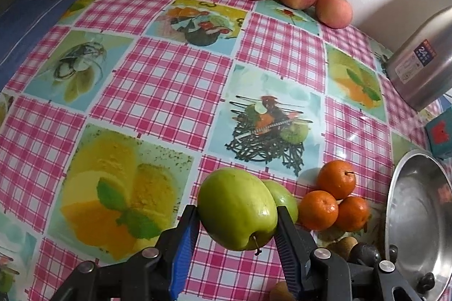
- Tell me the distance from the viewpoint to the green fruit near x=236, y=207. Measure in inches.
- 3.8 inches
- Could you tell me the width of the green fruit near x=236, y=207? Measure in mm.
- 37 millimetres
